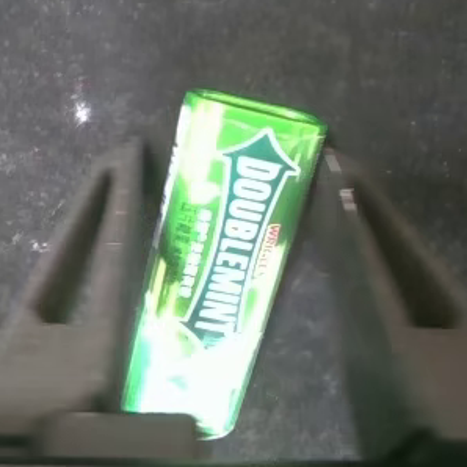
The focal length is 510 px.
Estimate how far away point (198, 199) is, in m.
0.110
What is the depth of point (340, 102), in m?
0.119
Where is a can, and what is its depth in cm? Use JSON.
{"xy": [248, 143], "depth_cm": 10.6}
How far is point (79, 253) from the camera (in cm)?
9.5
